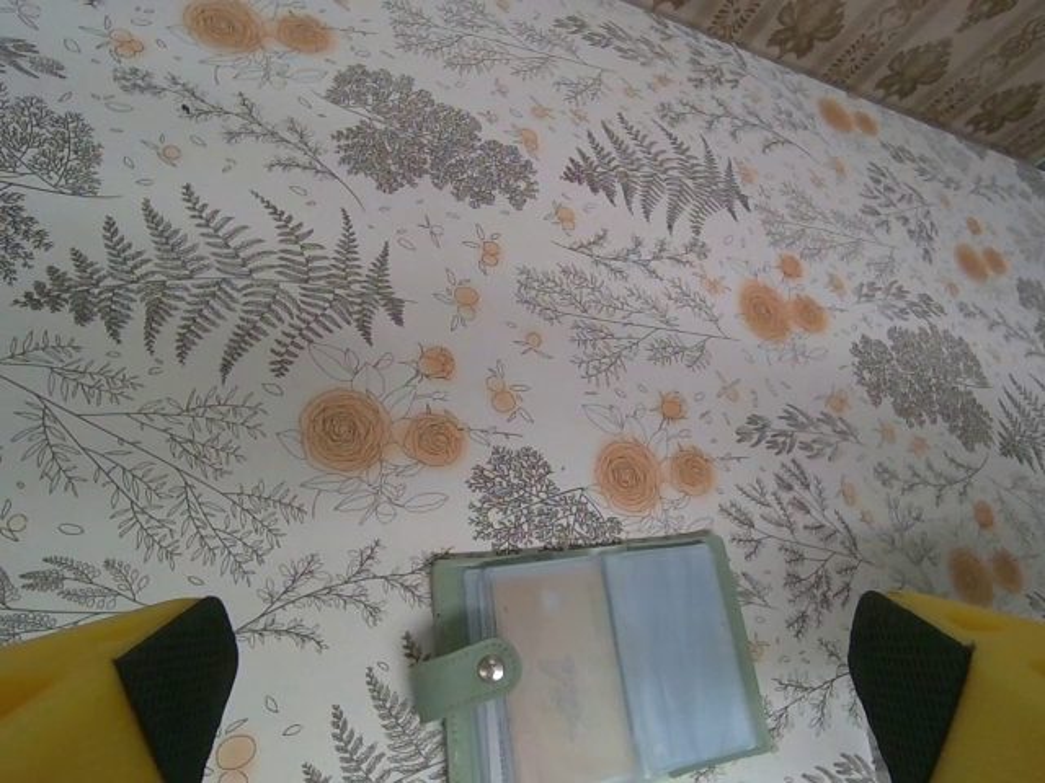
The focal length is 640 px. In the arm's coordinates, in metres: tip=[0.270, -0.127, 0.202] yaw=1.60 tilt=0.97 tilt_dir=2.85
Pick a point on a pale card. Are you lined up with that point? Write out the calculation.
Pale card: at (557, 671)
Where the gripper would land if lowered straight down: (341, 671)
Offset right in the image ≈ 0.090 m
Offset up in the image ≈ 0.000 m
Image right, in the arm's axes = (cos(yaw), sin(yaw)) = (cos(1.60), sin(1.60)) = (-0.029, 1.000)
Image up, in the arm's axes = (-sin(yaw), cos(yaw)) = (-1.000, -0.029)
Move = offset right * image right + offset up * image up = 0.090 * (-0.029, 1.000) + 0.000 * (-1.000, -0.029) = (-0.003, 0.090) m
New position = tip + move = (0.270, -0.127) + (-0.003, 0.090) = (0.267, -0.037) m
Length of the move = sqrt((-0.003)^2 + 0.090^2) = 0.090 m
Lined up (within 0.02 m)? 0.090 >= 0.02, so no
